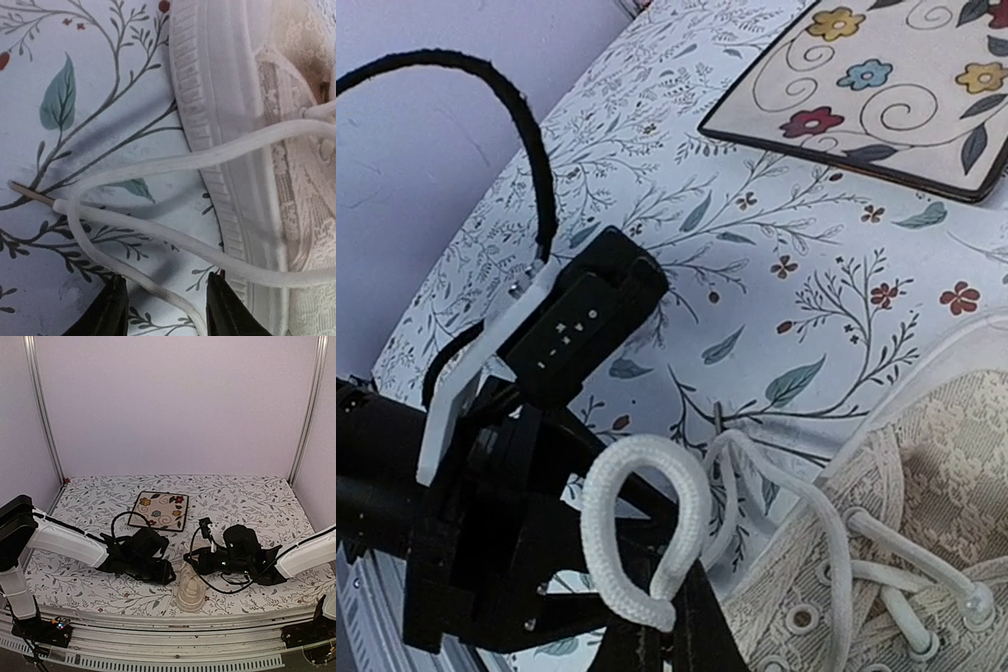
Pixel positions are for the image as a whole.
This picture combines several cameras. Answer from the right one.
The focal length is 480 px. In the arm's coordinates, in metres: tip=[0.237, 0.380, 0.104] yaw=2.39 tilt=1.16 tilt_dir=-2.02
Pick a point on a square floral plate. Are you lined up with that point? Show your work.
Square floral plate: pixel (897, 84)
Where the gripper would land if it went straight down: (751, 587)
Offset right in the picture ≈ 0.120 m
Offset up in the picture ≈ 0.248 m
Picture right, in the arm's axes = (cos(yaw), sin(yaw)) = (cos(2.39), sin(2.39)) = (-0.731, 0.683)
Picture up, in the arm's axes = (-sin(yaw), cos(yaw)) = (-0.683, -0.731)
Move = offset right * picture right + offset up * picture up = 0.120 * (-0.731, 0.683) + 0.248 * (-0.683, -0.731) = (-0.257, -0.099) m
Target = tip + move = (0.237, 0.380) + (-0.257, -0.099) = (-0.020, 0.281) m
Length of the move = sqrt((-0.257)^2 + (-0.099)^2) = 0.275 m
Lined up (within 0.02 m)? 0.275 >= 0.02, so no
